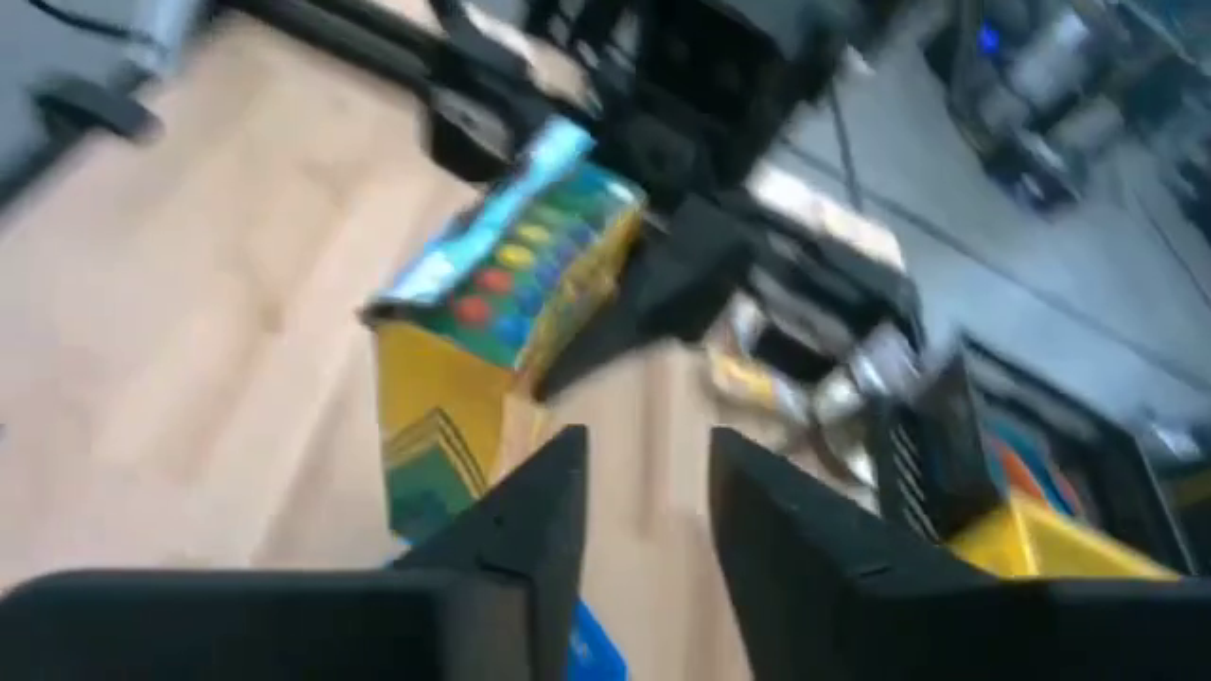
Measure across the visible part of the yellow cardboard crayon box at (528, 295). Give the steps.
Real size ≈ 8.4 cm
Edge pixels: (383, 445), (635, 186)
Apparent size = √((635 − 383)² + (445 − 186)²) = 361 px
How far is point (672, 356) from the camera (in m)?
0.514
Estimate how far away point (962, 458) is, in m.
0.325
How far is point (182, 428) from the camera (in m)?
0.321
